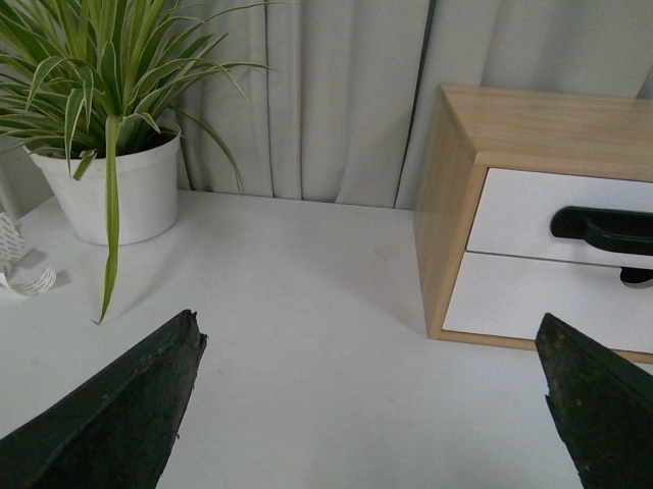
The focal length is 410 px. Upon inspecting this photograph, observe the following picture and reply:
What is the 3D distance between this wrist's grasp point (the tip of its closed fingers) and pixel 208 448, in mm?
293

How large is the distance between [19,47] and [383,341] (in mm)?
492

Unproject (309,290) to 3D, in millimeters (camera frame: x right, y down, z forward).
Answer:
(-21, 51, 510)

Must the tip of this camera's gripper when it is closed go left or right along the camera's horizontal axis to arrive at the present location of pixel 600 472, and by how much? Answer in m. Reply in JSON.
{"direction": "right", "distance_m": 0.043}

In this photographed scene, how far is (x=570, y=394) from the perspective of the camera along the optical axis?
0.283 feet

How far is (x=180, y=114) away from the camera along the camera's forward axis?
0.631 metres

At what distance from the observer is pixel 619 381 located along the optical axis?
0.074 metres

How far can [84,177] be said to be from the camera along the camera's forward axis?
486mm

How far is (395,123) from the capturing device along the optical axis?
0.597 metres

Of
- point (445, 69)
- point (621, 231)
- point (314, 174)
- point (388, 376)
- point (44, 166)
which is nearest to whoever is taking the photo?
point (621, 231)

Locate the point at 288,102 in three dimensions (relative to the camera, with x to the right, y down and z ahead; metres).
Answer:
(-0.056, -0.218, 0.599)

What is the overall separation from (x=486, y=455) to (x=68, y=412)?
352mm

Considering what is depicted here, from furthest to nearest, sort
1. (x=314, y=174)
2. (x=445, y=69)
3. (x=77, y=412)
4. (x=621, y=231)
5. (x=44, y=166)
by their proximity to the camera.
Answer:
(x=314, y=174), (x=445, y=69), (x=44, y=166), (x=621, y=231), (x=77, y=412)

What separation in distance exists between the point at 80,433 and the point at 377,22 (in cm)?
57.3

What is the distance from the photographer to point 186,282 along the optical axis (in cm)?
51.2

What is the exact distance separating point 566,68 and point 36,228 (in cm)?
78.7

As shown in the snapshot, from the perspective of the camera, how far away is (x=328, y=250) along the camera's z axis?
586 millimetres

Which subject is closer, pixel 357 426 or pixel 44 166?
pixel 357 426

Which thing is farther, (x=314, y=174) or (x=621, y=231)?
(x=314, y=174)

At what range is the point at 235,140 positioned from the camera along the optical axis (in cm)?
65.5

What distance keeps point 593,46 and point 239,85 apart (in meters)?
0.476

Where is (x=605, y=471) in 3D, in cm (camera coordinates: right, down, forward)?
(5.4, 4.3, 7.8)

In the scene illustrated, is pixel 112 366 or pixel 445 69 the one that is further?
pixel 445 69

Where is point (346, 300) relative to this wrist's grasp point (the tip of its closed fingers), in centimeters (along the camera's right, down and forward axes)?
(1.4, 4.2, 39.5)

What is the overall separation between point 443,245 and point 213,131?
1.381ft

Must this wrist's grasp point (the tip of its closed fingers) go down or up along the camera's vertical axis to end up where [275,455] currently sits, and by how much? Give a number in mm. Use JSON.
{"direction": "down", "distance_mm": 150}

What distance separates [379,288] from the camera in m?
0.517
